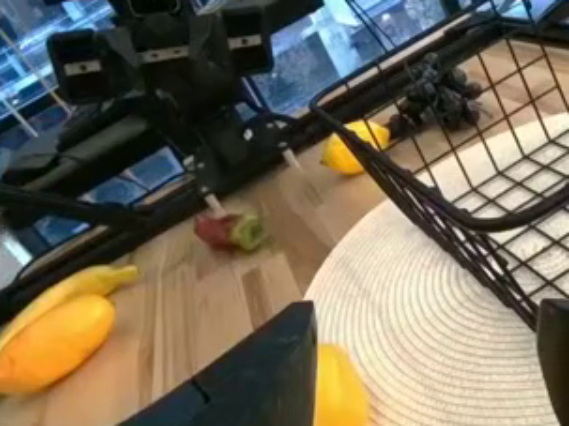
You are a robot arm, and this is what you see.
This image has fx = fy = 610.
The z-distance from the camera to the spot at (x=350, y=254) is 494 millimeters.
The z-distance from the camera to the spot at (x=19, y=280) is 838 millimeters.
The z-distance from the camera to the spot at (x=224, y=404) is 68 millimeters.
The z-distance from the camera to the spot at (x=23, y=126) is 3266 millimeters.
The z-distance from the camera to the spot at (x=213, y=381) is 75 millimeters.
